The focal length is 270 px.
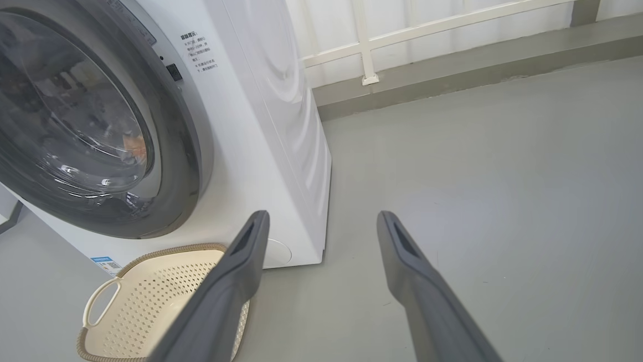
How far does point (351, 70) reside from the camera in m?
1.124

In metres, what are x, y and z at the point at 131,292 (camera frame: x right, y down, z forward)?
(-0.402, 0.236, 0.556)

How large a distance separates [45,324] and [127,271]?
0.395 meters

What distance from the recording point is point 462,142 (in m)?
0.749

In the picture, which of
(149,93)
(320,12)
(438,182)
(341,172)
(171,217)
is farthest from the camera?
(320,12)

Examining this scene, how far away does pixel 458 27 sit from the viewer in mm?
1048

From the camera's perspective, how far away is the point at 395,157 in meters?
0.788

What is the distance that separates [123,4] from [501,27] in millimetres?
1259

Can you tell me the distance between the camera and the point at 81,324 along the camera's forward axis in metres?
0.629

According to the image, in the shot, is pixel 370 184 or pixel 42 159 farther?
pixel 370 184

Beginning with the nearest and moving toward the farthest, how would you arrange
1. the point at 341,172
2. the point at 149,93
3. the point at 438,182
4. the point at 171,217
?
the point at 149,93
the point at 171,217
the point at 438,182
the point at 341,172

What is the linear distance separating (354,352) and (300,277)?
18.5 centimetres

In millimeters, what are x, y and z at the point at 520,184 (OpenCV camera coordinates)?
(418, 8, 569)

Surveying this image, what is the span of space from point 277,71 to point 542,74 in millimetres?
957

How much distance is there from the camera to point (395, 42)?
3.288 ft

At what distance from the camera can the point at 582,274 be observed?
0.399 meters

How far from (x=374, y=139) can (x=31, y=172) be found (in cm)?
83.6

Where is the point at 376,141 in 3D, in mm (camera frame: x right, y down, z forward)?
(180, -128, 886)

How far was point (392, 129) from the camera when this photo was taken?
2.990ft

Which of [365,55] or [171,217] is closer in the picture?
[171,217]

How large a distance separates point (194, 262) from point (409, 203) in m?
0.491

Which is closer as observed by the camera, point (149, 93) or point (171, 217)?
point (149, 93)

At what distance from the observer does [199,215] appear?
1.626 feet
